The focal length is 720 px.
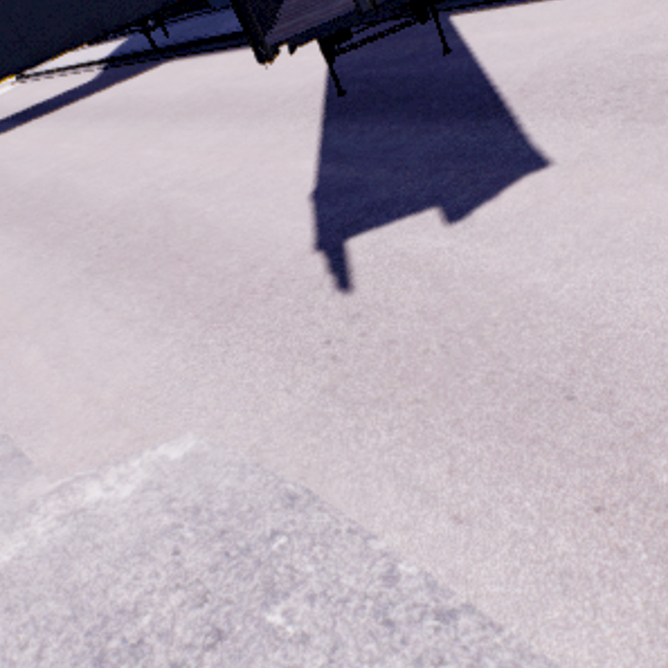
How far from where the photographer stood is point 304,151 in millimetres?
9091

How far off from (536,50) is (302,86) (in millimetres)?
4589

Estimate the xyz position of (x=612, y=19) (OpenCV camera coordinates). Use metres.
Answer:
(3.49, -3.95, 8.49)

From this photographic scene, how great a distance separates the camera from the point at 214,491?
4406 millimetres

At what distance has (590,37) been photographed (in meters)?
8.30

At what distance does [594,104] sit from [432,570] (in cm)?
511

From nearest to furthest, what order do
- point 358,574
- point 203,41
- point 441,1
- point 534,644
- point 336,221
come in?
point 534,644, point 358,574, point 336,221, point 441,1, point 203,41

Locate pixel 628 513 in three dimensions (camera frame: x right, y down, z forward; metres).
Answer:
(1.30, 0.77, 3.25)

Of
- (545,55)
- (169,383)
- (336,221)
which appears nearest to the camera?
(169,383)

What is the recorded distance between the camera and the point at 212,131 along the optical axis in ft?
39.1

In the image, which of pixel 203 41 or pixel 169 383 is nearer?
pixel 169 383

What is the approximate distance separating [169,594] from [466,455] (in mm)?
1683

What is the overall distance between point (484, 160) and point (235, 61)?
11694mm

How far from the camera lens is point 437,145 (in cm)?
750

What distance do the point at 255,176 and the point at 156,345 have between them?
136 inches

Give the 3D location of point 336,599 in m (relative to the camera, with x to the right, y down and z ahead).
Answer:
(0.02, 1.18, 3.43)

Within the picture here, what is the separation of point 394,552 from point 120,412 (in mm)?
2917

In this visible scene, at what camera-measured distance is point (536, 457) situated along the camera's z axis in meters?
3.70

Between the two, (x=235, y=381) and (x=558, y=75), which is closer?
(x=235, y=381)

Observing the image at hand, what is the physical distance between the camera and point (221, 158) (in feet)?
34.0

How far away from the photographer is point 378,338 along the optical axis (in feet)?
16.7

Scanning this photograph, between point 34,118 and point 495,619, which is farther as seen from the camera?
point 34,118

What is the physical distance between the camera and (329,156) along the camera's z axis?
338 inches
